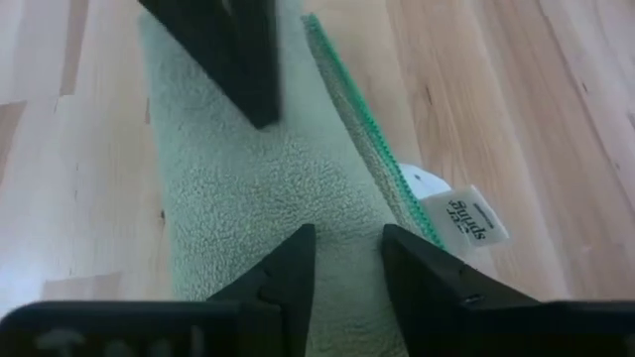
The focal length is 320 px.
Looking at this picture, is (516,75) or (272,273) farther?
(516,75)

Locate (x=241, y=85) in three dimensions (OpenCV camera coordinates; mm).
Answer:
(-24, -30, 102)

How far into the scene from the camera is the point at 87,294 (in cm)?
14.0

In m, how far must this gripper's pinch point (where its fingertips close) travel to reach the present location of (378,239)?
0.013

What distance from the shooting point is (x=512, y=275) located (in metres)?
0.126

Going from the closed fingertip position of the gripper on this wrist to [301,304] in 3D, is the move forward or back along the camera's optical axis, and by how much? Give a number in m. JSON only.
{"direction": "back", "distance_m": 0.036}

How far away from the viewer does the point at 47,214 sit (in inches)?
6.05

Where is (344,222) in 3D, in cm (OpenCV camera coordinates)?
(1.0, 1.5, 11.7)

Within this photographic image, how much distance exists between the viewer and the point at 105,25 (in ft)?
0.620

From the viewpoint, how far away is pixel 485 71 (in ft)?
0.511

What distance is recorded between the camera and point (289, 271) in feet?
0.229

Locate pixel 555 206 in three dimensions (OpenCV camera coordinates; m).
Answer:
(0.099, 0.011, 0.133)

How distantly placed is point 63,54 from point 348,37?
16.5 centimetres

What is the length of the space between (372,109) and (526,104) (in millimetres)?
71

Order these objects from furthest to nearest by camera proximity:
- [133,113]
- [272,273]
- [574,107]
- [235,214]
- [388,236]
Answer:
[133,113]
[574,107]
[235,214]
[388,236]
[272,273]

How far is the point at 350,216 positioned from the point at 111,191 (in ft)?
0.386

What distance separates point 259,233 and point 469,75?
0.124 meters

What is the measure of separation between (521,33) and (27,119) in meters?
0.264

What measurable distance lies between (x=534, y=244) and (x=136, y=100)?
20.0 centimetres

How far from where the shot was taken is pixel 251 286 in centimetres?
6.3

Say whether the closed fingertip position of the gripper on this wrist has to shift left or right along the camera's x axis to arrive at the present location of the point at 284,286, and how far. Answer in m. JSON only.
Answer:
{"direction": "left", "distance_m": 0.017}

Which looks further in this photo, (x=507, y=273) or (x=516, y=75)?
(x=516, y=75)

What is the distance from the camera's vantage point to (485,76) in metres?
0.155

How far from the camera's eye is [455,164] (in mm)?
143

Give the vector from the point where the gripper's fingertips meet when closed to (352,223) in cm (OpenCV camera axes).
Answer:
(0.2, -0.3, 0.8)

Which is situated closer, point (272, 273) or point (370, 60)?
point (272, 273)

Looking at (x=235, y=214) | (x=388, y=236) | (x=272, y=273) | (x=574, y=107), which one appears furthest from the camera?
(x=574, y=107)
